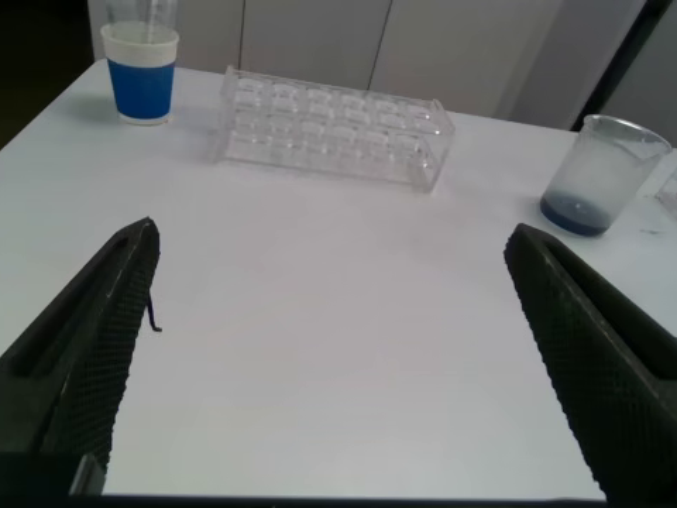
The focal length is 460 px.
- In terms of distance to the camera, which is greater: point (x=474, y=21) or point (x=528, y=404)?
- point (x=474, y=21)
- For the log: distance between point (x=291, y=30) and point (x=423, y=361)? No need to be exact.
- 119 centimetres
- How much extra distance from the camera does point (x=65, y=51) have compared with point (x=638, y=33)? No need to be exact.
- 74 centimetres
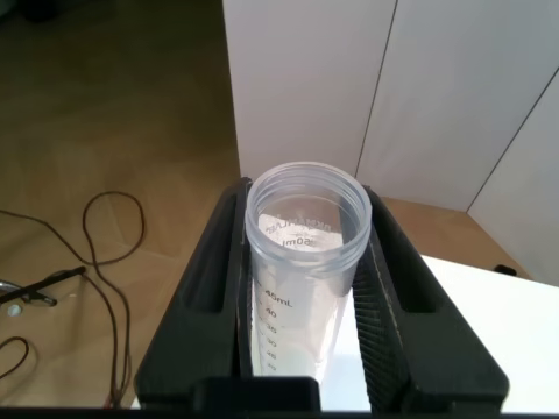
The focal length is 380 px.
- In terms of distance to the camera, which is greater: point (x=91, y=19) or point (x=107, y=76)?
- point (x=91, y=19)
- For the log: distance between point (x=91, y=19) and point (x=107, y=76)? No need to be exact.
- 66 centimetres
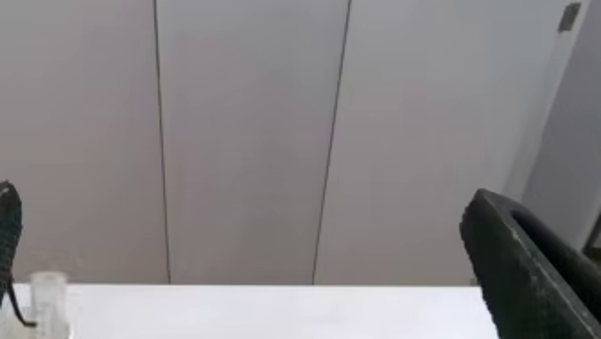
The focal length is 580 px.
- In terms of distance to the camera, which is greater: point (x=17, y=142) or point (x=94, y=221)?
- point (x=94, y=221)
- For the log: distance between point (x=94, y=221) and point (x=22, y=182)? No need to be exact.
- 21 centimetres
